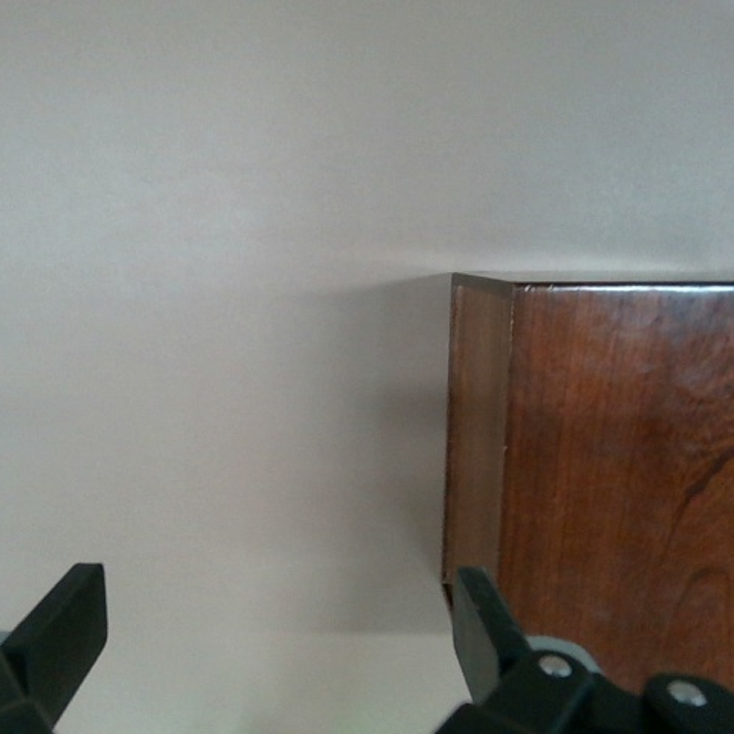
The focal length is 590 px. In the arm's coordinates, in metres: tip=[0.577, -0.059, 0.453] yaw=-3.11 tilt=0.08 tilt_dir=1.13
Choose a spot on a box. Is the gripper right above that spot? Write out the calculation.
Box: pixel (649, 459)
Where the gripper would land: (323, 362)
Error right in the picture ~ 0.232 m
Error up in the picture ~ -0.042 m
Picture right, in the arm's axes = (cos(yaw), sin(yaw)) = (cos(-3.11), sin(-3.11)) = (-1.000, -0.032)
Picture up, in the arm's axes = (-sin(yaw), cos(yaw)) = (0.032, -1.000)
Move = error right * picture right + error up * picture up = 0.232 * (-1.000, -0.032) + (-0.042) * (0.032, -1.000) = (-0.233, 0.035) m
New position = tip + move = (0.577, -0.059) + (-0.233, 0.035) = (0.344, -0.024) m
Distance to move = sqrt((-0.233)**2 + 0.035**2) = 0.236 m
Lined up (within 0.02 m)? 0.236 >= 0.02, so no
